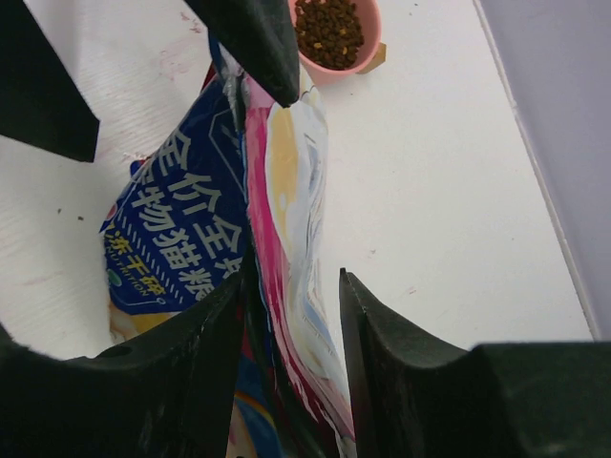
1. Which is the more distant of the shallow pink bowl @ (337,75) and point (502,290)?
point (502,290)
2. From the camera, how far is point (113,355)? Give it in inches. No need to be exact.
roughly 3 in
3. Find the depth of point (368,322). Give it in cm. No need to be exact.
roughly 9 cm
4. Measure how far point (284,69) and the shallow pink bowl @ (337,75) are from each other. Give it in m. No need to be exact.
roughly 0.36 m
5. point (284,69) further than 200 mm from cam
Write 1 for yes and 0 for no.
0
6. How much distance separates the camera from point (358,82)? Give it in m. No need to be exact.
roughly 0.47 m
